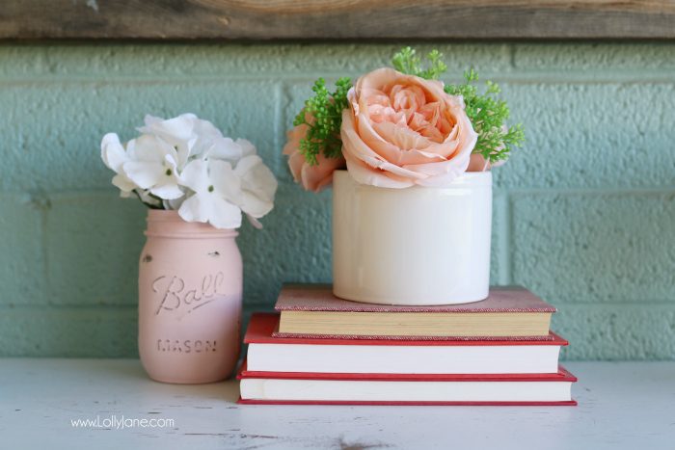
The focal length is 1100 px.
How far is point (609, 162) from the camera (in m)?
0.941
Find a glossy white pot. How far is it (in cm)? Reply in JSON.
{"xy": [412, 242], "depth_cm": 79.7}
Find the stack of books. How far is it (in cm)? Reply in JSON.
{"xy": [406, 352], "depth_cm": 78.4}
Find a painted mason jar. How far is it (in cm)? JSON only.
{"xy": [188, 301], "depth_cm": 82.8}
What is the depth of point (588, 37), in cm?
92.0
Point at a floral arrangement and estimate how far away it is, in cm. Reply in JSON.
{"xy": [401, 128], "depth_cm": 77.2}
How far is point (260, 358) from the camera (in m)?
0.784
